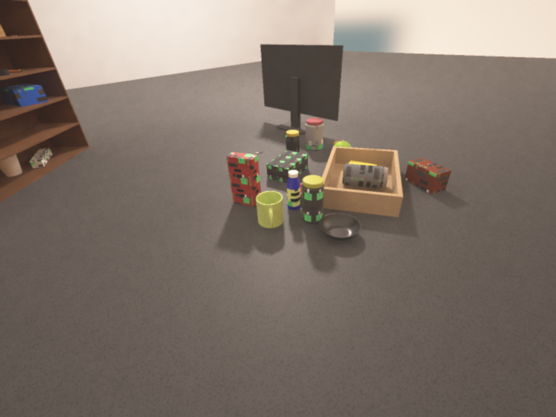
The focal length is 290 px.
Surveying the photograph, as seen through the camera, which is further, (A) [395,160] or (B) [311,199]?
(A) [395,160]

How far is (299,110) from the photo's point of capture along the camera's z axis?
162.5 cm

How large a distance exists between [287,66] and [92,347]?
151.7 cm

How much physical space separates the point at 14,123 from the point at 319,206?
5.057ft

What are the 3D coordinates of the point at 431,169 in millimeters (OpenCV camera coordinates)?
(540, -135, 1000)

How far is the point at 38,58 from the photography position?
134.2cm

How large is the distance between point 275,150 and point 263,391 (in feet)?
3.65

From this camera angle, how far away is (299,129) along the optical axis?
5.416 feet

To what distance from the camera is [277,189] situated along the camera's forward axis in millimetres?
1092

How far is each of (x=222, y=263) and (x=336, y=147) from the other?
730 millimetres

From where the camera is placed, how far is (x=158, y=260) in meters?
0.79

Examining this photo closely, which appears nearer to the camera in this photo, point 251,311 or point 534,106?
point 251,311

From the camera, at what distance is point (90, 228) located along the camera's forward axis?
3.051 ft

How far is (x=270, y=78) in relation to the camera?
169.7cm

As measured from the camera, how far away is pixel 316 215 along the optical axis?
0.87 m

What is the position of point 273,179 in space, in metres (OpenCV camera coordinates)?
(-0.018, -0.117, 1.158)

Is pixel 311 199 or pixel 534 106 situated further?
pixel 534 106
